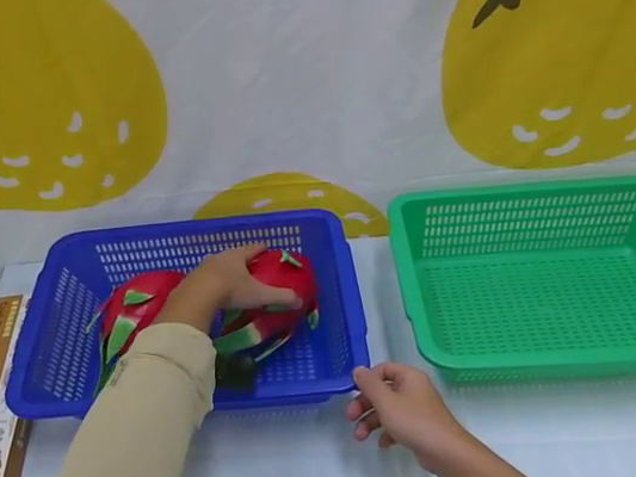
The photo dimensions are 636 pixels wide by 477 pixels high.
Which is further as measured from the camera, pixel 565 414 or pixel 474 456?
pixel 565 414

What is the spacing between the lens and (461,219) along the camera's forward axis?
27.75 inches

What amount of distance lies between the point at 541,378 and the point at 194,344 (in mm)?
406

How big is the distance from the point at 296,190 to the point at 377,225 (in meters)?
0.12

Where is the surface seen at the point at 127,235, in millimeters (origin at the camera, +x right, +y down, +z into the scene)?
(-234, -4, 664)

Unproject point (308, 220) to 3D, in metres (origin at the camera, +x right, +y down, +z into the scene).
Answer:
(-0.013, -0.024, 0.669)

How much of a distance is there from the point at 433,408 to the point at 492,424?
0.17 metres

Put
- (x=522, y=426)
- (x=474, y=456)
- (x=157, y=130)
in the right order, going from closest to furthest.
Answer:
(x=474, y=456) < (x=522, y=426) < (x=157, y=130)

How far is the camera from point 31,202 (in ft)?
2.29

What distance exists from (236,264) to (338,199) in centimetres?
24.5

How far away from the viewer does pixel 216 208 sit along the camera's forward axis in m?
0.73

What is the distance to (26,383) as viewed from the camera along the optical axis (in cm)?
50.3

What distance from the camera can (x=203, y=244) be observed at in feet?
2.19

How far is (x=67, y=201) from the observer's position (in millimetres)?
702

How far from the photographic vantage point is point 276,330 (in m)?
0.58

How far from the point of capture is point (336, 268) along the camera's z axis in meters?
0.61

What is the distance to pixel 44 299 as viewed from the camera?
57.5 cm

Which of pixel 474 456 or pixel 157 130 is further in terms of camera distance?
pixel 157 130

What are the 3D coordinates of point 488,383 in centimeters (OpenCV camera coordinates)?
(18.6, 17.7, 60.7)

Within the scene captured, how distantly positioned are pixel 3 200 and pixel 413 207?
1.695 ft

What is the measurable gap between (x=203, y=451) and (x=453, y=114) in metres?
0.49

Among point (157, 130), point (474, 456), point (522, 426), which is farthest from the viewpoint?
point (157, 130)

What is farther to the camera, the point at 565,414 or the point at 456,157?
the point at 456,157
